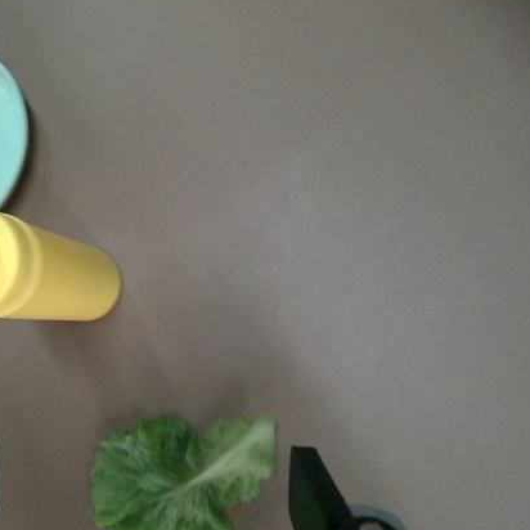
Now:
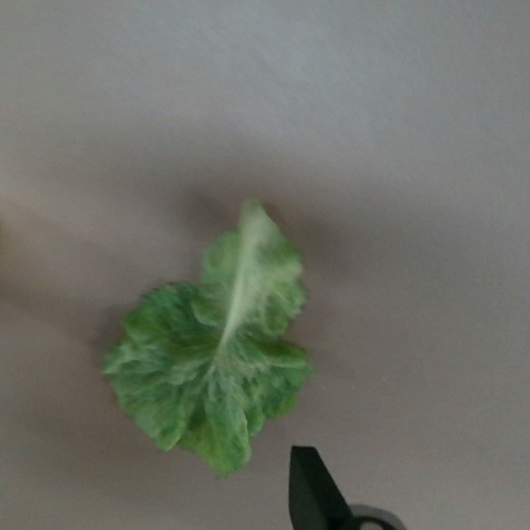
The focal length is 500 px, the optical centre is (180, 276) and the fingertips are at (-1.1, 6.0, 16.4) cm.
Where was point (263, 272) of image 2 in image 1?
[247, 460]
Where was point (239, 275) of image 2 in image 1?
[231, 451]
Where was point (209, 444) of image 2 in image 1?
out of view
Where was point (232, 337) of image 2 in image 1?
[198, 485]
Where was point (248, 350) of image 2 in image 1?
[201, 500]
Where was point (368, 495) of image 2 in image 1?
out of view
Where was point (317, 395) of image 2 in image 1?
out of view
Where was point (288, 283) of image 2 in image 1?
[255, 479]
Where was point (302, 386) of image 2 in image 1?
out of view
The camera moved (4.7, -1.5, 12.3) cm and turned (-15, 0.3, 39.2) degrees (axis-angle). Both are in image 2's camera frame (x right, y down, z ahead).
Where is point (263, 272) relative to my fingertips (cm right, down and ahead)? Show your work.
In image 1: (247, 460)
Lens distortion: small, but the parallax is too slight for a reliable depth
Estimated depth ~ 25.8 cm
Right of the camera = (x - centre x) * depth / focal length = (263 - 180) * 25.8 / 500 = 4.3 cm
Down from the camera = (y - centre y) * depth / focal length = (272 - 276) * 25.8 / 500 = -0.2 cm
From the fingertips = (right, down, depth) - fingertips = (4.3, -0.2, 25.8) - (-1.1, 6.0, 16.4) = (5.4, -6.2, 9.4) cm
Would closing now pinch that exact spot? no
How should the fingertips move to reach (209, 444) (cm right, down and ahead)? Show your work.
In image 1: out of view, so can't triangulate
Estimated depth ~ 31.9 cm
Right of the camera = (x - centre x) * depth / focal length = (209 - 180) * 31.9 / 500 = 1.9 cm
Down from the camera = (y - centre y) * depth / focal length = (444 - 276) * 31.9 / 500 = 10.7 cm
From the fingertips = (right, down, depth) - fingertips = (1.9, 10.7, 31.9) - (-1.1, 6.0, 16.4) = (3.0, 4.7, 15.5) cm
Would closing now pinch that exact spot? no
